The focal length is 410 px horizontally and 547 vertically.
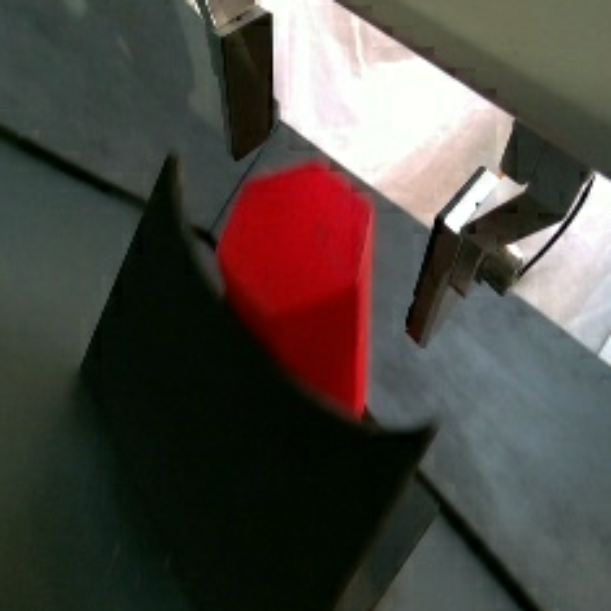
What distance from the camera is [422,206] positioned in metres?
0.57

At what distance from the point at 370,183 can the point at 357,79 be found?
0.525 feet

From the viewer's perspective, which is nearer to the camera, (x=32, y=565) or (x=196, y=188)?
(x=32, y=565)

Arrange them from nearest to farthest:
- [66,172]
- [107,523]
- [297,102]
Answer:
1. [107,523]
2. [66,172]
3. [297,102]

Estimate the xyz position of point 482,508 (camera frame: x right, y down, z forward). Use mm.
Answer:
(127, 110, 294)

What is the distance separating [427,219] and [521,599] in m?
0.38

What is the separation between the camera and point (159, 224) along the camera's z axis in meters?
0.15

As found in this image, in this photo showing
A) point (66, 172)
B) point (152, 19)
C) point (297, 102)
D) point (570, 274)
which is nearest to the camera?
point (66, 172)

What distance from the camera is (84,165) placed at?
335 millimetres

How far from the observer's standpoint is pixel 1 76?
0.29 meters

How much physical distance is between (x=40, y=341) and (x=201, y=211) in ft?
0.99

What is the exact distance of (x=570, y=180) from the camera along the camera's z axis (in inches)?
3.41

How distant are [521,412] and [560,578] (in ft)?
0.32

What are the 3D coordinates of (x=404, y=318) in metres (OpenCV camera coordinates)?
(0.094, 0.009, 0.390)

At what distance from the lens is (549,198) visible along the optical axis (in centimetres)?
9.1

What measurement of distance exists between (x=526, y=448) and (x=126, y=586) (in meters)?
0.31

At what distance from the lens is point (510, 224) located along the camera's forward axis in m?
0.10

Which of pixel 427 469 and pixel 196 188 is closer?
pixel 427 469

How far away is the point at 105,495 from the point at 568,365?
0.38m

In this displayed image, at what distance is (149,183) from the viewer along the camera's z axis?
39.0 centimetres

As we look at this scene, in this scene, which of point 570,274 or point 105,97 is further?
point 570,274

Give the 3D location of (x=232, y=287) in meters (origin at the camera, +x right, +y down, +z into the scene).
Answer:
(-0.022, -0.004, 0.121)

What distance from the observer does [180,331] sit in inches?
5.36
